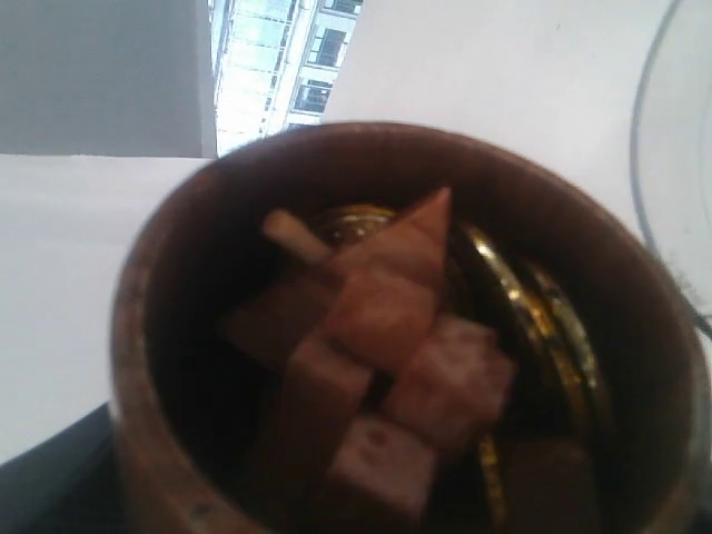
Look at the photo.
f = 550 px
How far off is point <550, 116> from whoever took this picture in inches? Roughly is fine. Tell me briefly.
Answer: About 14 inches from the camera.
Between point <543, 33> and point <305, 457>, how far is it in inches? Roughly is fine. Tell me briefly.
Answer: Close to 14 inches.
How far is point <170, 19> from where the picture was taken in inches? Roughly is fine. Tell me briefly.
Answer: 45 inches.
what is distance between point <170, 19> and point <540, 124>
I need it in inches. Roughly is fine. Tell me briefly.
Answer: ~40 inches
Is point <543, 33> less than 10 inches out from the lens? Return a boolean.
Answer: false
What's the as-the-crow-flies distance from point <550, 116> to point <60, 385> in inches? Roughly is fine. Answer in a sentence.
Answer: The distance is about 21 inches.
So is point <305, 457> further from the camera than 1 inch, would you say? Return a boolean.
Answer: true
